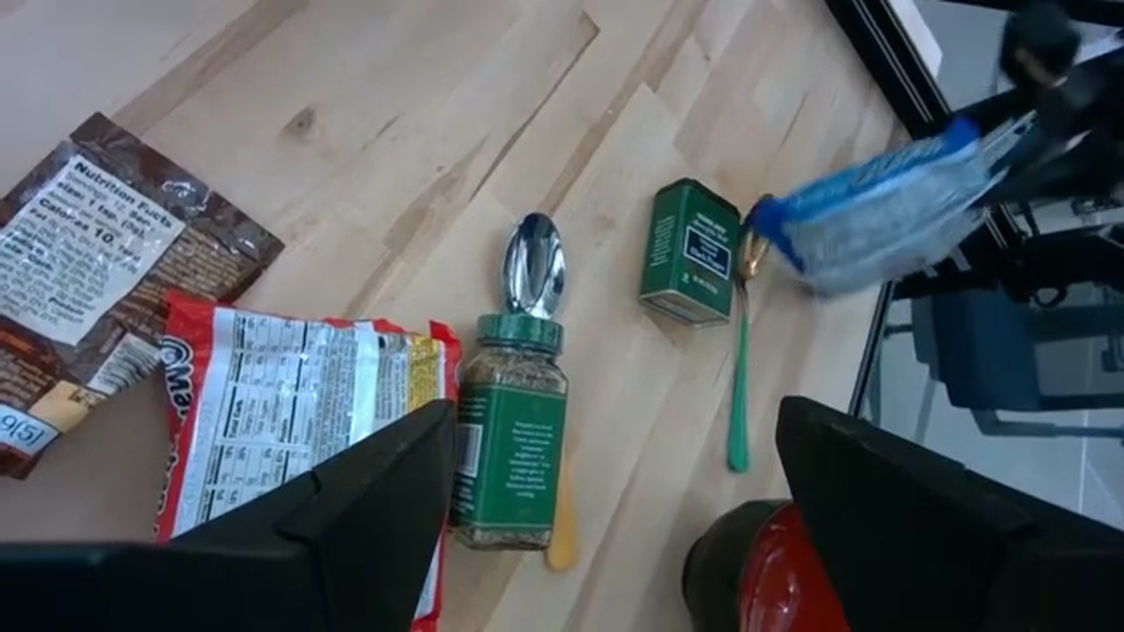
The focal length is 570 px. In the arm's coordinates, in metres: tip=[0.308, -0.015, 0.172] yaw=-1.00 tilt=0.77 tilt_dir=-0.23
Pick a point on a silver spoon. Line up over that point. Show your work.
Silver spoon: pixel (533, 260)
Spot straight below the gripper: (360, 417)
Error right in the picture ≈ 0.080 m
Error up in the picture ≈ 0.083 m
Picture right, in the arm's axes = (cos(yaw), sin(yaw)) = (cos(-1.00), sin(-1.00)) = (0.540, -0.841)
Picture up, in the arm's axes = (-sin(yaw), cos(yaw)) = (0.841, 0.540)
Move = error right · picture right + error up · picture up = 0.080 · (0.540, -0.841) + 0.083 · (0.841, 0.540) = (0.113, -0.022) m
Goal = tip + move = (0.308, -0.015) + (0.113, -0.022) = (0.421, -0.037) m
Distance to move = √(0.113² + (-0.022)²) = 0.115 m
Lined up to begin with (within 0.02 m)? 0.115 ≥ 0.02, so no
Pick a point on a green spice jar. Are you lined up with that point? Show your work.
Green spice jar: pixel (513, 380)
Spot straight below the gripper: (360, 417)
Error right in the picture ≈ 0.058 m
Error up in the picture ≈ 0.018 m
Picture right, in the arm's axes = (cos(yaw), sin(yaw)) = (cos(-1.00), sin(-1.00)) = (0.540, -0.841)
Picture up, in the arm's axes = (-sin(yaw), cos(yaw)) = (0.841, 0.540)
Move = error right · picture right + error up · picture up = 0.058 · (0.540, -0.841) + 0.018 · (0.841, 0.540) = (0.046, -0.039) m
Goal = tip + move = (0.308, -0.015) + (0.046, -0.039) = (0.354, -0.054) m
Distance to move = √(0.046² + (-0.039)²) = 0.060 m
Lined up (within 0.02 m)? 0.060 ≥ 0.02, so no
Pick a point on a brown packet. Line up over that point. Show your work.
Brown packet: pixel (118, 229)
Spot straight below the gripper: (360, 417)
Error right in the picture ≈ -0.096 m
Error up in the picture ≈ 0.070 m
Picture right, in the arm's axes = (cos(yaw), sin(yaw)) = (cos(-1.00), sin(-1.00)) = (0.540, -0.841)
Picture up, in the arm's axes = (-sin(yaw), cos(yaw)) = (0.841, 0.540)
Move = error right · picture right + error up · picture up = -0.096 · (0.540, -0.841) + 0.070 · (0.841, 0.540) = (0.007, 0.119) m
Goal = tip + move = (0.308, -0.015) + (0.007, 0.119) = (0.315, 0.104) m
Distance to move = √(0.007² + 0.119²) = 0.119 m
Lined up to begin with (within 0.02 m)? 0.119 ≥ 0.02, so no
